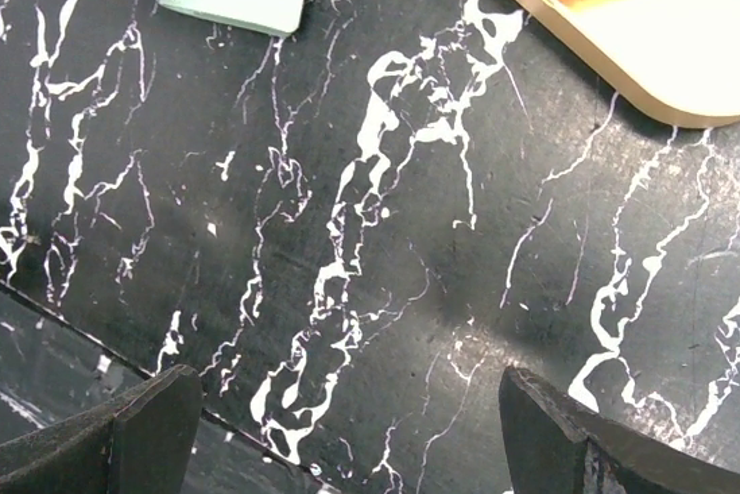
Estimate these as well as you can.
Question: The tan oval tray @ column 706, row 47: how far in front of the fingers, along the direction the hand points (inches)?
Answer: 5.6 inches

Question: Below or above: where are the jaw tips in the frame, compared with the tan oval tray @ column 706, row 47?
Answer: Below

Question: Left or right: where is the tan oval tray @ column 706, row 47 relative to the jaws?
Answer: Right

